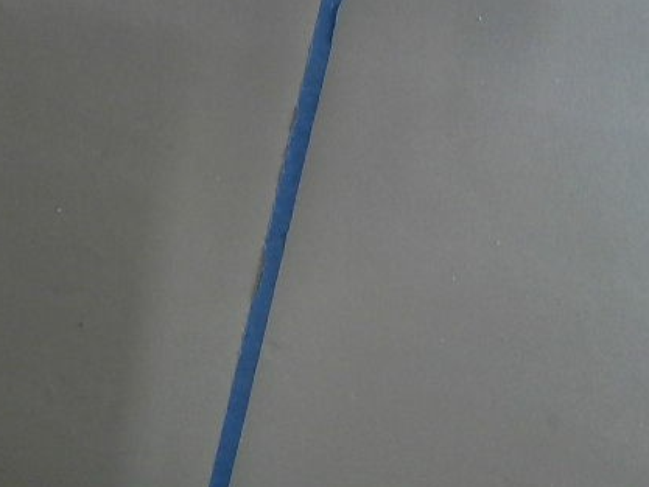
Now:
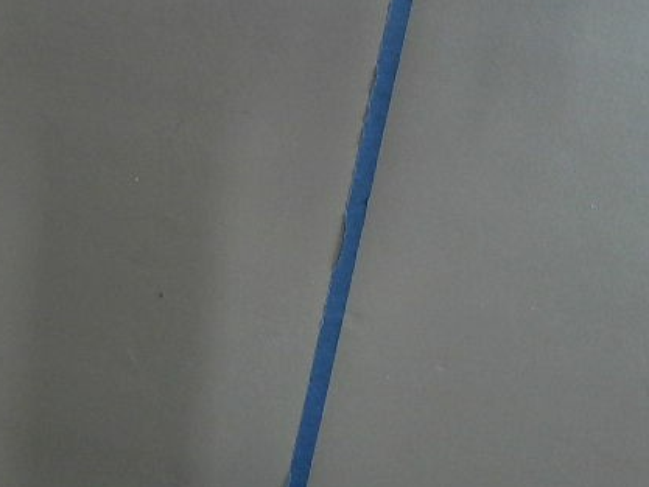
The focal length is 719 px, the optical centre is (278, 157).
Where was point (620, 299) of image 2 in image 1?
[523, 332]
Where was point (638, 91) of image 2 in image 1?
[541, 136]
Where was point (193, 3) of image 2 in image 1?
[121, 40]
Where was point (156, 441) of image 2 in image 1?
[74, 469]
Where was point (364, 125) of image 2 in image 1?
[285, 162]
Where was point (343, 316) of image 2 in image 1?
[260, 347]
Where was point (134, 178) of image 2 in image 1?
[58, 208]
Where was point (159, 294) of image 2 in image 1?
[80, 324]
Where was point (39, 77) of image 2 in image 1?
out of view
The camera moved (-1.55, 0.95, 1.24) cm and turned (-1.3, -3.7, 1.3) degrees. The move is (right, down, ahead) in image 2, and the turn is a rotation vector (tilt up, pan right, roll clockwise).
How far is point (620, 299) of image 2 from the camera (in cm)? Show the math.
Same point in image 1: (523, 332)
Lens distortion: small
With the camera's turn undone = (523, 332) rotated by (1.3, 3.7, -1.3) degrees = (578, 313)
Disparity in x = 578 - 620 = -42 px
Pixels from centre = 578 - 278 = 300 px
Depth = (focal length · move right - pixels from centre · move ahead) / disparity = (719 · (-1.55) - 300 · 1.24) / (-42) = (-1114.45 - 372) / (-42) = -1486.45 / (-42) = 35.4 cm
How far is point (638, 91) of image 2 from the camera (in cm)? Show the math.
Same point in image 1: (541, 136)
Lens distortion: small
With the camera's turn undone = (541, 136) rotated by (1.3, 3.7, -1.3) degrees = (595, 112)
Disparity in x = 595 - 638 = -43 px
Pixels from centre = 595 - 278 = 317 px
Depth = (focal length · move right - pixels from centre · move ahead) / disparity = (719 · (-1.55) - 317 · 1.24) / (-43) = (-1114.45 - 393.08) / (-43) = -1507.53 / (-43) = 35.1 cm
